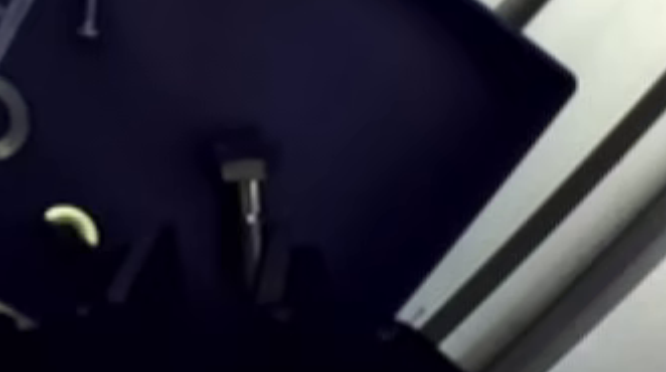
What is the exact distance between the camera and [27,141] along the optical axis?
19.2 cm

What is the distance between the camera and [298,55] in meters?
0.189

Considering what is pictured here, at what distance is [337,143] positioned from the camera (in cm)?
19.9

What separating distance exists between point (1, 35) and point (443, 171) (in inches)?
4.73

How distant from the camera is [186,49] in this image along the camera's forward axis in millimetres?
186

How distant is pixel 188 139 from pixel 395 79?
0.055 metres

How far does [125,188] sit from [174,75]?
0.034m

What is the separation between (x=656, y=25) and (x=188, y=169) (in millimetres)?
133

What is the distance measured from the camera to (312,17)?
18.5 cm

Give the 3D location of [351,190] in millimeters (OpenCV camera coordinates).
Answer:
(5, 1, 204)

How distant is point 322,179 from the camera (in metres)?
0.202

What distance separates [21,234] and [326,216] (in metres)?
0.085

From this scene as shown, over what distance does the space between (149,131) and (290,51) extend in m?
0.042

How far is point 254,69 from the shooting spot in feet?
0.622

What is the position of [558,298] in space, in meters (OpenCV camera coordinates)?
(0.070, 0.035, 0.232)

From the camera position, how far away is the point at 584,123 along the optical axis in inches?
8.13

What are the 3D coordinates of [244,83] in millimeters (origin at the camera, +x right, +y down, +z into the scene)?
(-22, -25, 191)

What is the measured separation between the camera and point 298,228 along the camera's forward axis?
20.7 centimetres

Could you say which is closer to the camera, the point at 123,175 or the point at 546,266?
the point at 123,175

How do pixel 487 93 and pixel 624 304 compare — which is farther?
pixel 624 304

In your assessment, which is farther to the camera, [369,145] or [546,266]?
[546,266]
